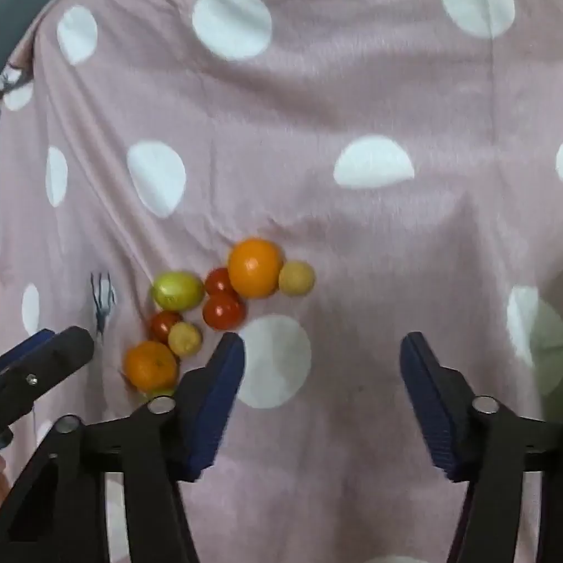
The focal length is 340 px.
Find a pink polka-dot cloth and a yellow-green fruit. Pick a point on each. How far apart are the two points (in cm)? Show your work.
Pink polka-dot cloth: pixel (455, 87), depth ≈ 24.7 cm
Yellow-green fruit: pixel (295, 277), depth ≈ 24.3 cm
Difference across the image ≈ 20.2 cm
Depth difference = 24.7 − 24.3 = 0.4 cm
Straight-line distance = √(difference across the image² + depth difference²) = √(20.2² + 0.4²) = 20.2 cm
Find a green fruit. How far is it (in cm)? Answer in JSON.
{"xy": [175, 290], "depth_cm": 25.7}
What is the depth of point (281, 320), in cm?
24.8
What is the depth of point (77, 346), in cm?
12.0
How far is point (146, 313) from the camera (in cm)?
25.9
